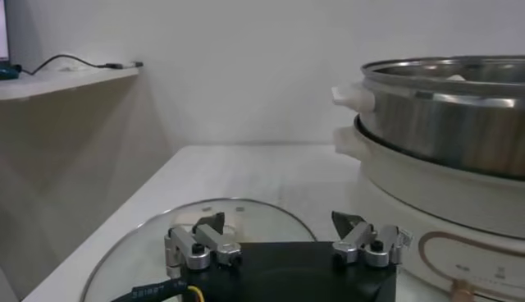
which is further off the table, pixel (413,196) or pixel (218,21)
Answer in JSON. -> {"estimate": "pixel (218,21)"}
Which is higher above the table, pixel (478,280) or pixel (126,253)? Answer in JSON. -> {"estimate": "pixel (478,280)"}
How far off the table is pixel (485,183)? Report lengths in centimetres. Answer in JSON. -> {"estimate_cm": 14.0}
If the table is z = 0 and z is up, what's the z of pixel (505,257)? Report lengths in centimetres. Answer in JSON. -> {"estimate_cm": 7.3}
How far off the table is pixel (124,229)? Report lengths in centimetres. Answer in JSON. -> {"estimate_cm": 0.0}
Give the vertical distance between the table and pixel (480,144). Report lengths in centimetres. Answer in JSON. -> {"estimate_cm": 17.2}
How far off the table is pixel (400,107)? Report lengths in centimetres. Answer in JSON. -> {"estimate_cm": 19.0}
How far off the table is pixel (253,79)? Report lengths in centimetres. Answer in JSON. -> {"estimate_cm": 16.6}
